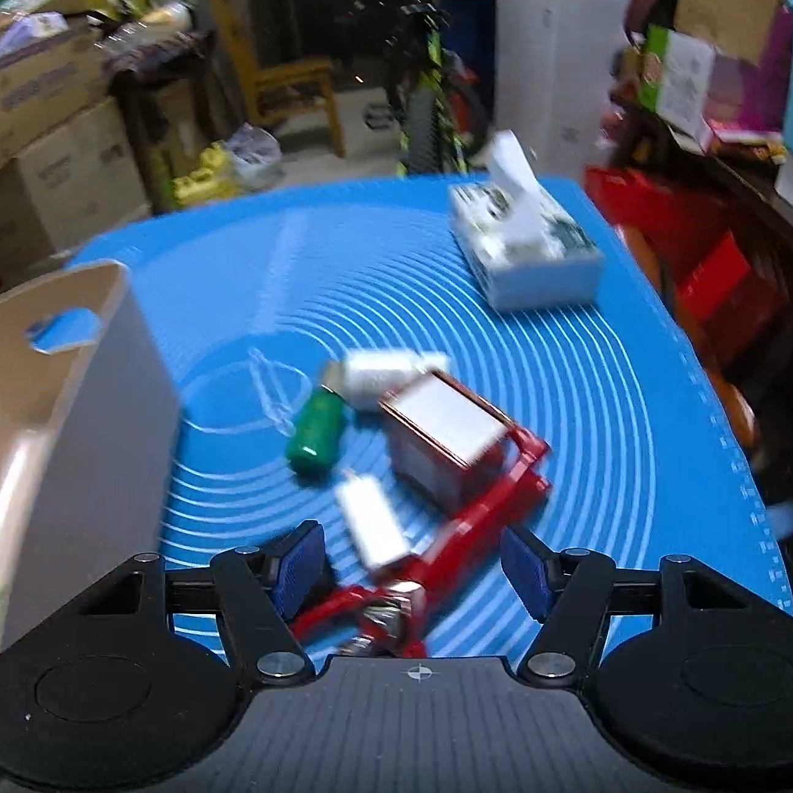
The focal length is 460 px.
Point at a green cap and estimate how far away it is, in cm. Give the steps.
Position in the image: (315, 434)
Edges: (299, 412), (344, 427)
Apparent size = √((344 - 299)² + (427 - 412)²) = 47 px
True size ≈ 2.9 cm
Distance from the camera = focal length · true size / apparent size = 460 · 2.9 / 47 = 28.4 cm
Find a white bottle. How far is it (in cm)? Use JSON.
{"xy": [380, 372], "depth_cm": 26.8}
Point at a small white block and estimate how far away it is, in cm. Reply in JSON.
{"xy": [370, 520], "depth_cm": 21.3}
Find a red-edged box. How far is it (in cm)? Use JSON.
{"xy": [447, 431], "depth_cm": 21.5}
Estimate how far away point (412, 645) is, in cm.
18.4
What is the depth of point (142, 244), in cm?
47.4
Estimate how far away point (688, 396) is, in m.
0.292
